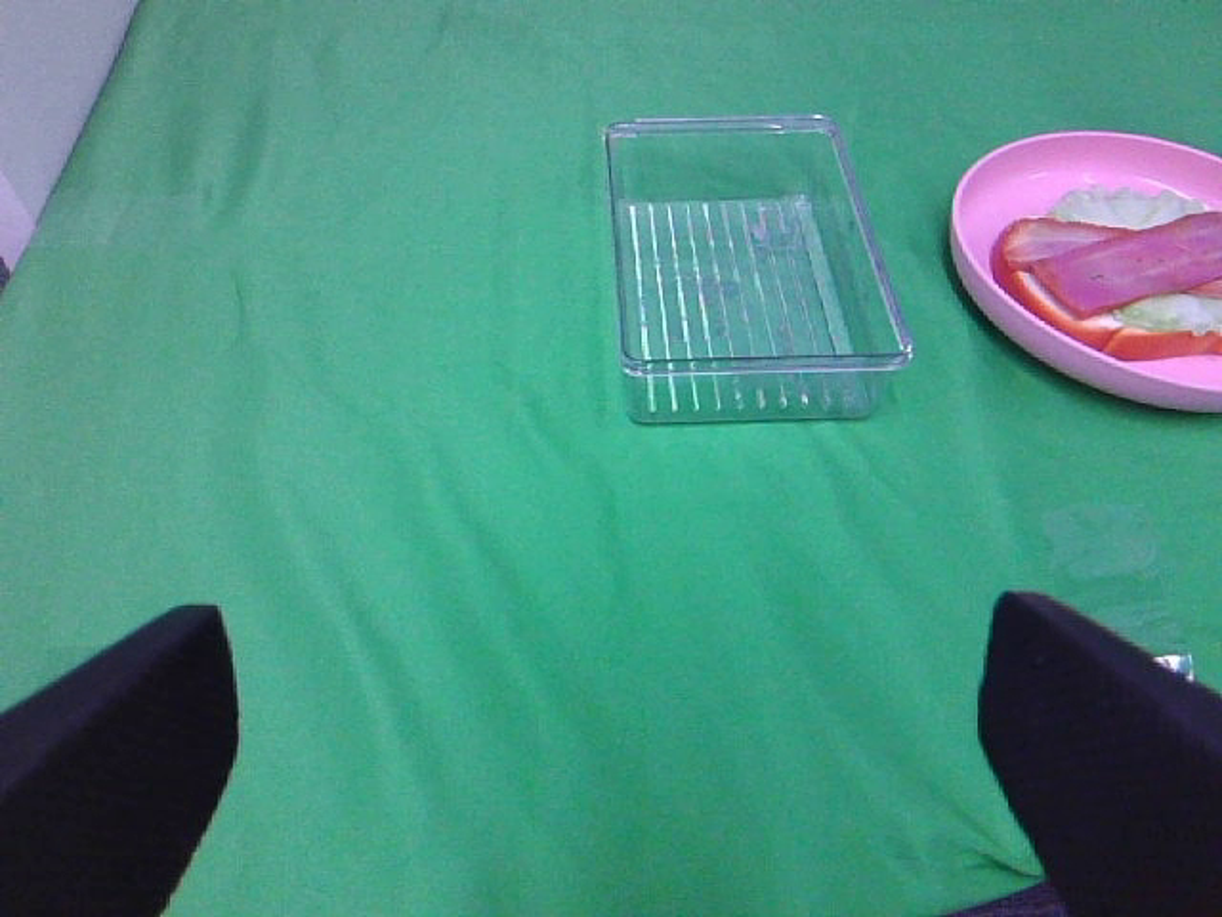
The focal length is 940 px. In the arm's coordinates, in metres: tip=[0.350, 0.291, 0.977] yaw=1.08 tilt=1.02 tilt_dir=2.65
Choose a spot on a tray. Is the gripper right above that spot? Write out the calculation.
Tray: at (755, 268)
Spot straight below the gripper: below the image
Offset right in the image ≈ 0.093 m
Offset up in the image ≈ 0.346 m
Image right, in the arm's axes = (cos(yaw), sin(yaw)) = (cos(1.08), sin(1.08)) = (0.471, 0.882)
Image up, in the arm's axes = (-sin(yaw), cos(yaw)) = (-0.882, 0.471)
Move = offset right × image right + offset up × image up = 0.093 × (0.471, 0.882) + 0.346 × (-0.882, 0.471) = (-0.261, 0.245) m
New position = tip + move = (0.350, 0.291) + (-0.261, 0.245) = (0.089, 0.536) m
Distance to move = √((-0.261)² + 0.245²) = 0.358 m
Lined up (within 0.02 m)? 0.358 ≥ 0.02, so no
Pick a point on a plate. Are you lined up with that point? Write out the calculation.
Plate: at (984, 287)
Spot straight below the gripper: below the image
Offset right in the image ≈ 0.202 m
Offset up in the image ≈ 0.303 m
Image right, in the arm's axes = (cos(yaw), sin(yaw)) = (cos(1.08), sin(1.08)) = (0.471, 0.882)
Image up, in the arm's axes = (-sin(yaw), cos(yaw)) = (-0.882, 0.471)
Move = offset right × image right + offset up × image up = 0.202 × (0.471, 0.882) + 0.303 × (-0.882, 0.471) = (-0.172, 0.321) m
New position = tip + move = (0.350, 0.291) + (-0.172, 0.321) = (0.178, 0.612) m
Distance to move = √((-0.172)² + 0.321²) = 0.364 m
Lined up (within 0.02 m)? 0.364 ≥ 0.02, so no
